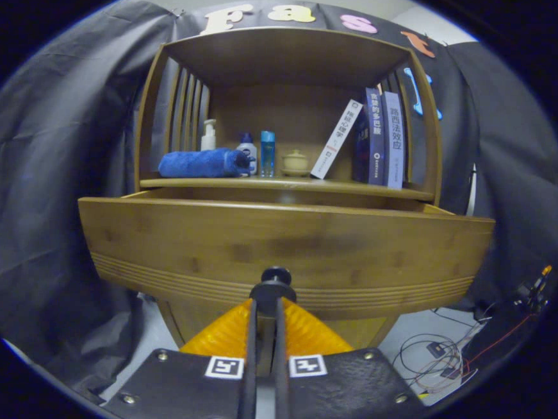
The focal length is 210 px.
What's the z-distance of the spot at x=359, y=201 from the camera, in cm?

36 centimetres.

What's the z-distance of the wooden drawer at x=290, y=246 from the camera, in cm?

17 centimetres.

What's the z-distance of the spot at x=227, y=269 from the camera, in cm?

18 centimetres.

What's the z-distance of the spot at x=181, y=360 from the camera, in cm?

6 centimetres.

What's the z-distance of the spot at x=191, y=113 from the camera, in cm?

54 centimetres.

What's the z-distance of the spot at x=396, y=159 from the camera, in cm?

40 centimetres.

